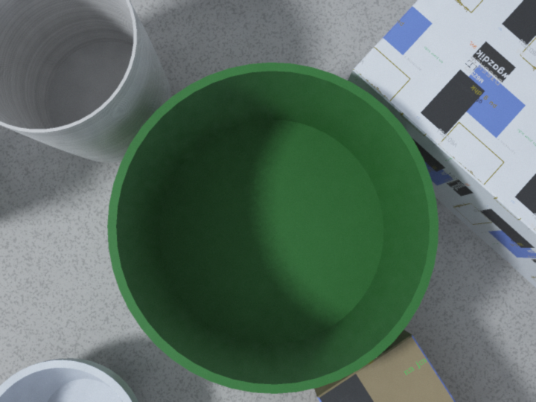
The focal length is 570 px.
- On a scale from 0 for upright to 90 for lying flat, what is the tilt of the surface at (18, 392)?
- 17 deg
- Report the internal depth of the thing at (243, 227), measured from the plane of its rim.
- 9.7 cm
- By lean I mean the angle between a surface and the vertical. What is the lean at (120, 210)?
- 3 deg
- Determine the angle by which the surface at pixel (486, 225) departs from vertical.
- 0 deg
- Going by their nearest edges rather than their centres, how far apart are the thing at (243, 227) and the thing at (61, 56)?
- 1.2 cm
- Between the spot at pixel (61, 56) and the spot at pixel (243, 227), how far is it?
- 16.8 cm
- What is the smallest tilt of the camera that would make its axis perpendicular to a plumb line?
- 85 deg
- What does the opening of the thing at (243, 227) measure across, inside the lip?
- 15.9 cm
